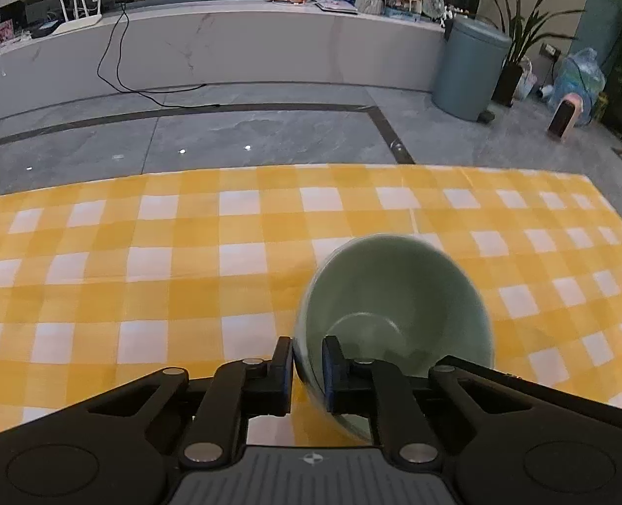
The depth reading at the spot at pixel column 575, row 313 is 24 cm.
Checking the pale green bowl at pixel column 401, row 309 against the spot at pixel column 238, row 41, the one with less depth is the pale green bowl at pixel column 401, row 309.
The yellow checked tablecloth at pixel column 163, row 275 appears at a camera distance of 22 cm.
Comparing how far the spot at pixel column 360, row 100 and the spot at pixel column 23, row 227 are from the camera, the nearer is the spot at pixel column 23, row 227.
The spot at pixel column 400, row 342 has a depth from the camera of 18 cm.
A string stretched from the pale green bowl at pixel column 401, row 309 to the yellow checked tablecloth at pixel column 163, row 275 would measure 15 cm.
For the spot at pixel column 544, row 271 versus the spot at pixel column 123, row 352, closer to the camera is the spot at pixel column 123, row 352.
